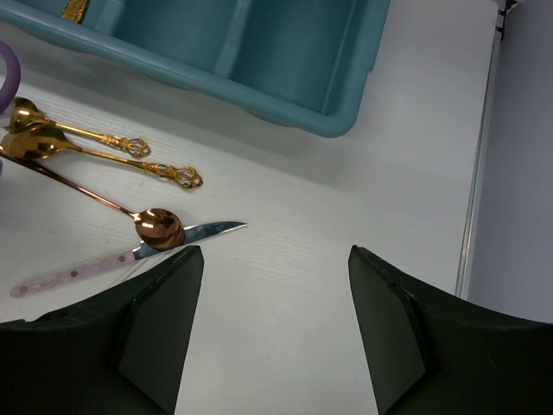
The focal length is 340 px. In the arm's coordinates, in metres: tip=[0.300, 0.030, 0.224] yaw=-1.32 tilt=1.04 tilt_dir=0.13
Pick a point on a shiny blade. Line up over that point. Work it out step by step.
Shiny blade: pixel (199, 233)
Going straight down, the gripper lands at: (235, 260)
Offset right in the picture ≈ -0.040 m
Offset up in the picture ≈ 0.029 m
Picture right, in the arm's axes = (cos(yaw), sin(yaw)) = (cos(-1.32), sin(-1.32)) = (0.248, -0.969)
Picture up, in the arm's axes = (-sin(yaw), cos(yaw)) = (0.969, 0.248)
Move = offset right × picture right + offset up × picture up = -0.040 × (0.248, -0.969) + 0.029 × (0.969, 0.248) = (0.018, 0.046) m
Target = tip + move = (0.300, 0.030) + (0.018, 0.046) = (0.318, 0.076) m
Distance to move = √(0.018² + 0.046²) = 0.049 m
Lined up before moving (within 0.02 m)? 0.049 ≥ 0.02, so no
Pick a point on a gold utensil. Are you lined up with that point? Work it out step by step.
Gold utensil: pixel (28, 116)
Going straight down, the gripper lands at: (235, 260)
Offset right in the picture ≈ -0.214 m
Offset up in the picture ≈ 0.144 m
Picture right, in the arm's axes = (cos(yaw), sin(yaw)) = (cos(-1.32), sin(-1.32)) = (0.248, -0.969)
Picture up, in the arm's axes = (-sin(yaw), cos(yaw)) = (0.969, 0.248)
Move = offset right × picture right + offset up × picture up = -0.214 × (0.248, -0.969) + 0.144 × (0.969, 0.248) = (0.086, 0.243) m
Target = tip + move = (0.300, 0.030) + (0.086, 0.243) = (0.386, 0.273) m
Distance to move = √(0.086² + 0.243²) = 0.258 m
Lined up (within 0.02 m)? 0.258 ≥ 0.02, so no
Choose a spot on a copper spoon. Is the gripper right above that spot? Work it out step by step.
Copper spoon: pixel (158, 226)
Going straight down, the gripper lands at: (235, 260)
Offset right in the picture ≈ -0.080 m
Offset up in the picture ≈ 0.034 m
Picture right, in the arm's axes = (cos(yaw), sin(yaw)) = (cos(-1.32), sin(-1.32)) = (0.248, -0.969)
Picture up, in the arm's axes = (-sin(yaw), cos(yaw)) = (0.969, 0.248)
Move = offset right × picture right + offset up × picture up = -0.080 × (0.248, -0.969) + 0.034 × (0.969, 0.248) = (0.013, 0.086) m
Target = tip + move = (0.300, 0.030) + (0.013, 0.086) = (0.313, 0.116) m
Distance to move = √(0.013² + 0.086²) = 0.087 m
Lined up (within 0.02 m)? 0.087 ≥ 0.02, so no
